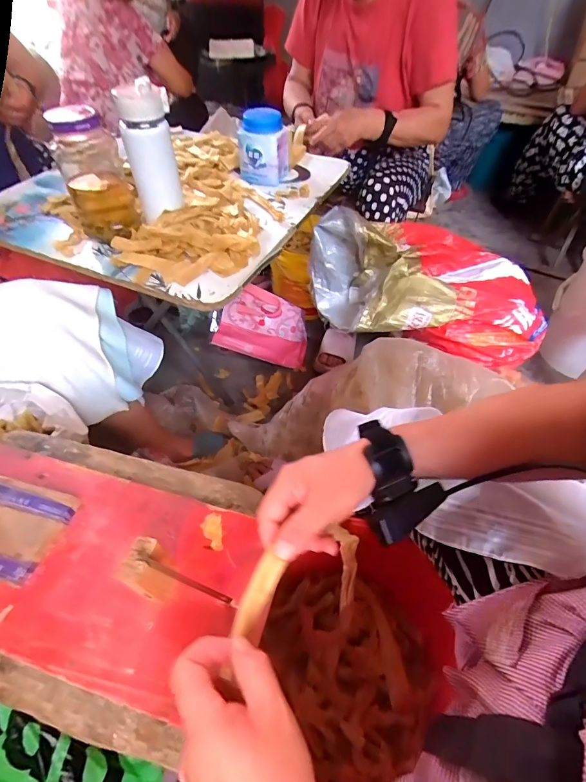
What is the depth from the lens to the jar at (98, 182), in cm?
59.9
